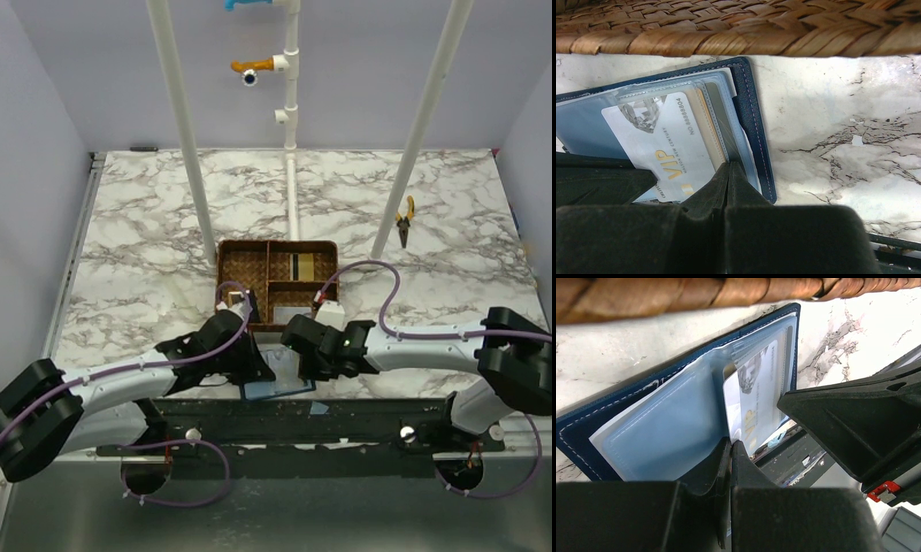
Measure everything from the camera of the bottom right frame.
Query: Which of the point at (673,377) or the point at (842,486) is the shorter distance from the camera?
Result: Of the point at (673,377) and the point at (842,486), the shallower in depth is the point at (673,377).
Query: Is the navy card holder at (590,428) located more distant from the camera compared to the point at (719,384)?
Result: no
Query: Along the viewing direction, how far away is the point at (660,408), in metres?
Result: The point at (660,408) lies at roughly 0.108 meters from the camera.
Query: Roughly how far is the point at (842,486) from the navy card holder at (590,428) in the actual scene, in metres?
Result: The estimated distance from the navy card holder at (590,428) to the point at (842,486) is 0.544 meters.
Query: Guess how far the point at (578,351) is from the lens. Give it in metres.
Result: The depth at the point at (578,351) is 0.086 meters.
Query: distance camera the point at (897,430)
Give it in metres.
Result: From where the picture was taken, the point at (897,430) is about 0.130 meters away.
